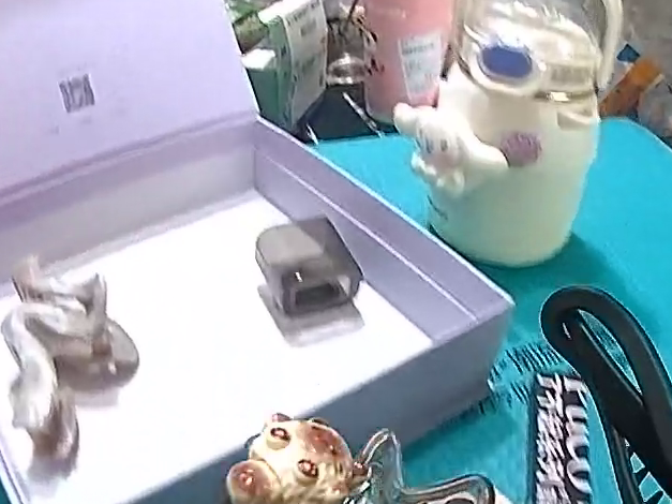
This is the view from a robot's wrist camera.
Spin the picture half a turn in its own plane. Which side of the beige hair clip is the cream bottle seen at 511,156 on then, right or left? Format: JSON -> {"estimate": "left"}
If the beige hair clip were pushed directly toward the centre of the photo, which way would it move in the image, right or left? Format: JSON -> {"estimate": "right"}
